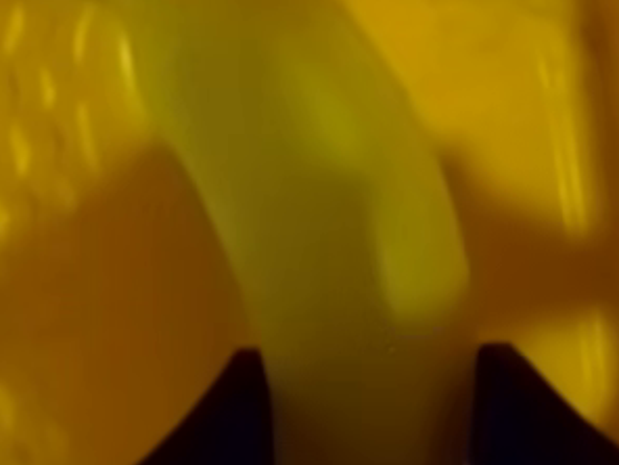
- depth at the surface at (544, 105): 0.193 m
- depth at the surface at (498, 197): 0.193 m
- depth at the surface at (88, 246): 0.203 m
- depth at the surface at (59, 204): 0.199 m
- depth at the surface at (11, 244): 0.196 m
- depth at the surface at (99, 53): 0.196 m
